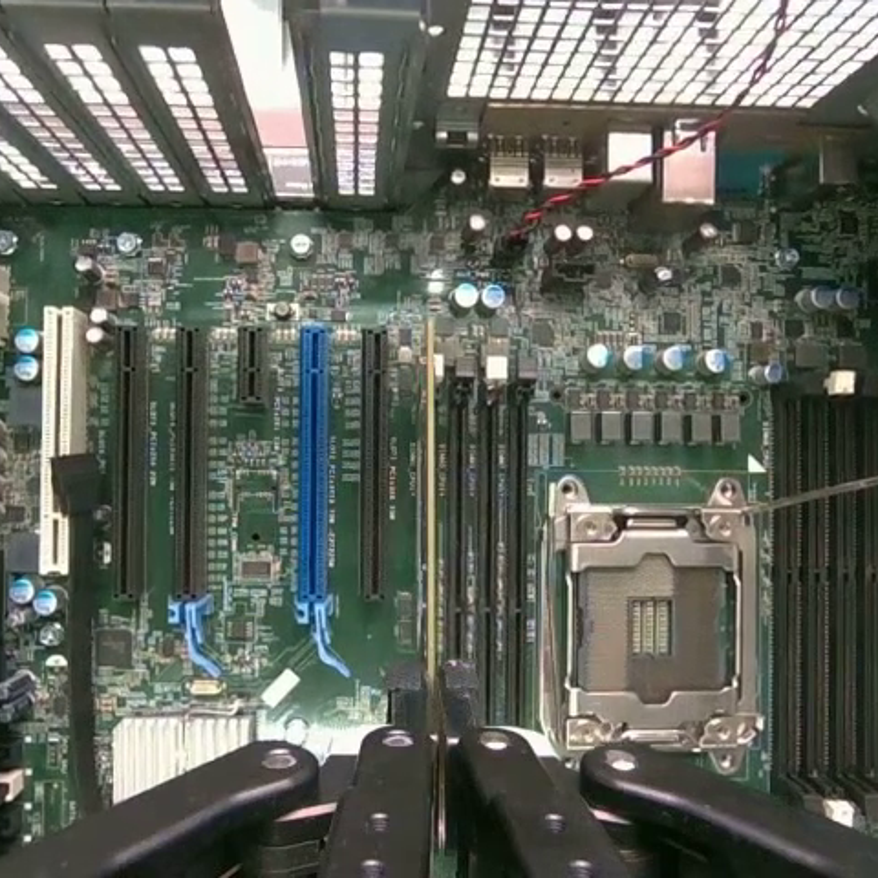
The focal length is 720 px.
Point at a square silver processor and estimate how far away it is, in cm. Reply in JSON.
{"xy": [659, 644], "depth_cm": 24.6}
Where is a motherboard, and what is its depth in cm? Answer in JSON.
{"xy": [396, 439], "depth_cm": 24.6}
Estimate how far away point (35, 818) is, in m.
0.239
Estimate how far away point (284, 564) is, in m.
0.244
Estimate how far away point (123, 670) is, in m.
0.241
